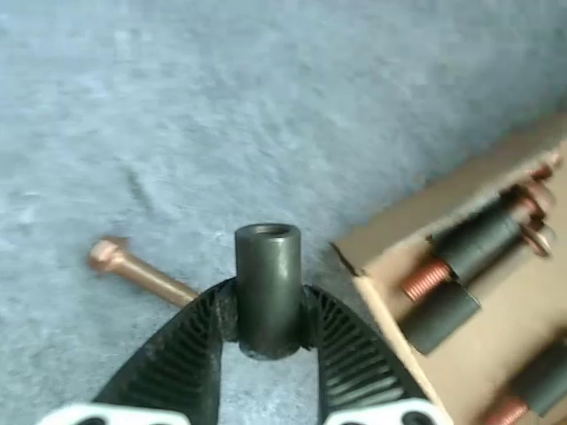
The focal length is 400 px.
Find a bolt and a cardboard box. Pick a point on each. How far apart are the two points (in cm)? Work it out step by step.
Bolt: pixel (109, 257), depth ≈ 16.2 cm
Cardboard box: pixel (465, 375), depth ≈ 19.8 cm
Offset in the image plane ≈ 17.1 cm
Depth offset = 19.8 − 16.2 = 3.6 cm
Total distance = √(offset in the image plane² + depth offset²) = √(17.1² + 3.6²) = 17.5 cm
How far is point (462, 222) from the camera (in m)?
0.170
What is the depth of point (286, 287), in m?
0.105
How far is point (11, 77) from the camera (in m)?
0.160
